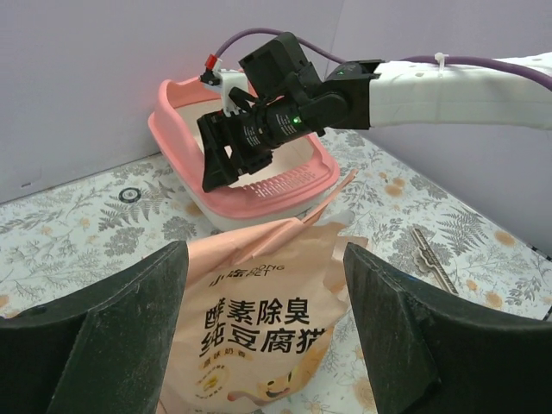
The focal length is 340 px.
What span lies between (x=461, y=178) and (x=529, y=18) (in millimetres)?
327

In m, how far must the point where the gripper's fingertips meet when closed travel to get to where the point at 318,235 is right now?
0.138

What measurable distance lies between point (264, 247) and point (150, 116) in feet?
1.757

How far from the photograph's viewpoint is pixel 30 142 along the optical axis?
579 mm

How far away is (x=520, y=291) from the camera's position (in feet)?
1.945

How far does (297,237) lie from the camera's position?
0.267 metres

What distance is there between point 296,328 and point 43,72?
0.547m

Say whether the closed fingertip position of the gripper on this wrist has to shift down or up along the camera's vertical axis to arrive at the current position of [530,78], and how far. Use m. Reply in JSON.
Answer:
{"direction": "up", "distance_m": 0.130}

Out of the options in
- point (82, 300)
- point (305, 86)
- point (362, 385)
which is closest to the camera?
point (82, 300)

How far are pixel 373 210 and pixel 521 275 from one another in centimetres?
29.1

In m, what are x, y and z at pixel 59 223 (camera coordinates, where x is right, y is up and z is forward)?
(-0.356, -0.023, 0.571)

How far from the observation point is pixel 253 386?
327 millimetres

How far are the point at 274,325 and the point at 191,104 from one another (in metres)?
0.579

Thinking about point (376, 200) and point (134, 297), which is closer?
point (134, 297)

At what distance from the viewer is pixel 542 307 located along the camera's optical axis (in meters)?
0.576

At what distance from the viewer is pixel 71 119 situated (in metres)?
0.597

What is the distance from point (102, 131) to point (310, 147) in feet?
1.322

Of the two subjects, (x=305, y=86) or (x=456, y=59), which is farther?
(x=305, y=86)

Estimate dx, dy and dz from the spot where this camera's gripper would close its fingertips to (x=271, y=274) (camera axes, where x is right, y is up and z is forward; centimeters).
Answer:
(0.3, -3.6, 13.2)

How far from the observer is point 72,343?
0.213ft

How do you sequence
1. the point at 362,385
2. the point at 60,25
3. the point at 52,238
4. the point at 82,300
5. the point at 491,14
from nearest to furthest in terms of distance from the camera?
the point at 82,300 < the point at 362,385 < the point at 60,25 < the point at 52,238 < the point at 491,14

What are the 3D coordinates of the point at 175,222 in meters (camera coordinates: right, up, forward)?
(-0.168, -0.021, 0.607)

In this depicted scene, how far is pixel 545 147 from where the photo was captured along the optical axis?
644 millimetres

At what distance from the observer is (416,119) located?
347 millimetres

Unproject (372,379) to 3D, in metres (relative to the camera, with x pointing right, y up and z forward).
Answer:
(0.034, -0.057, 0.112)

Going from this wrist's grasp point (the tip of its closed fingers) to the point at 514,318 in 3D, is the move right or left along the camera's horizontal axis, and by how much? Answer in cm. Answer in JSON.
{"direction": "right", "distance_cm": 5.3}

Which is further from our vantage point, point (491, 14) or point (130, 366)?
point (491, 14)
